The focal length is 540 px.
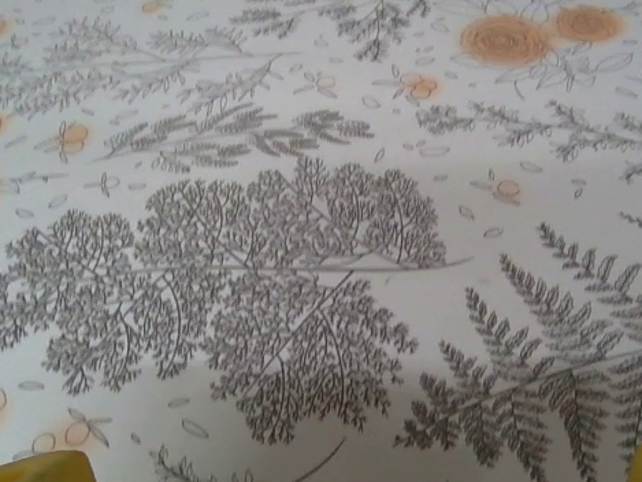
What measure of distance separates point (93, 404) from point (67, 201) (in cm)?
8.5

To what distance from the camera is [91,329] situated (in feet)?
0.561

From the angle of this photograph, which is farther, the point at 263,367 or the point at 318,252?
the point at 318,252

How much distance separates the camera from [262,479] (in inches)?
5.40

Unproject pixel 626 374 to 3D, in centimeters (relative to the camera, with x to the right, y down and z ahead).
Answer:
(8.7, 3.8, 14.4)

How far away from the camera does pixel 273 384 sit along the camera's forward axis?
6.04 inches

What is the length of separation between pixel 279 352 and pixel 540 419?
76 millimetres

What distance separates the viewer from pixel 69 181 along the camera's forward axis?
213mm

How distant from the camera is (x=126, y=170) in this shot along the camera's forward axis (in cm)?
21.4

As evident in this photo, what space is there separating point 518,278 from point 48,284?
15.5 cm

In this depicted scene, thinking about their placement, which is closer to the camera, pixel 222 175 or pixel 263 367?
pixel 263 367

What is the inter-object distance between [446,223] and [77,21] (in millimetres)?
224

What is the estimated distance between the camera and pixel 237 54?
256 millimetres

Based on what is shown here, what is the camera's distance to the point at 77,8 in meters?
0.293

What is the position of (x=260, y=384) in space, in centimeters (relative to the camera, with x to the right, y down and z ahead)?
(-1.7, 4.1, 15.4)

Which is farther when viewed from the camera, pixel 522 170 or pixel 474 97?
pixel 474 97

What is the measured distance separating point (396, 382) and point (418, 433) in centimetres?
1.6

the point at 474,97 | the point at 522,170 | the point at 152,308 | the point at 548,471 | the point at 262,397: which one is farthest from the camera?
the point at 474,97

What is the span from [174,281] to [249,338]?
35 mm

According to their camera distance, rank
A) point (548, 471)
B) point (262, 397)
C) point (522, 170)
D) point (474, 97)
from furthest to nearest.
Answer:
point (474, 97) > point (522, 170) > point (262, 397) > point (548, 471)

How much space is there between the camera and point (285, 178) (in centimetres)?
20.3

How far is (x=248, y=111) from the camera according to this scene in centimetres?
22.9

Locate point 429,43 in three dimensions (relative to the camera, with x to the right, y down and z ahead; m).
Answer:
(0.050, -0.091, 0.249)
